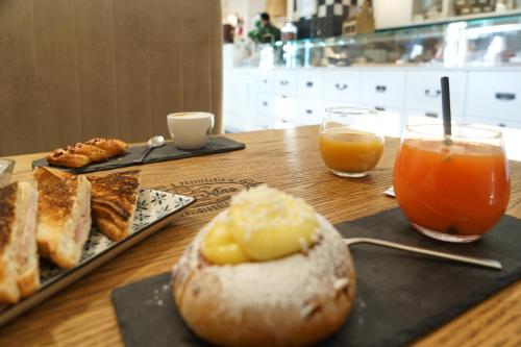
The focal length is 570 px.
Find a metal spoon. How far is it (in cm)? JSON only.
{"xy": [427, 252], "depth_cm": 45.5}
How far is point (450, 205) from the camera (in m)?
0.48
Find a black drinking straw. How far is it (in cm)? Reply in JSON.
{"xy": [446, 106], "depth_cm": 51.5}
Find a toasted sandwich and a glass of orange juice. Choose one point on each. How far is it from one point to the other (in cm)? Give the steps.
Toasted sandwich: at (63, 216), depth ≈ 45.8 cm
Glass of orange juice: at (451, 180), depth ≈ 48.0 cm
Difference across the image ≈ 32.2 cm
Depth difference = 48.0 - 45.8 = 2.2 cm
Distance = √(difference across the image² + depth difference²) = √(32.2² + 2.2²) = 32.3 cm
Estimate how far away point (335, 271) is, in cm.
36.9
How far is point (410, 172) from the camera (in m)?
0.51
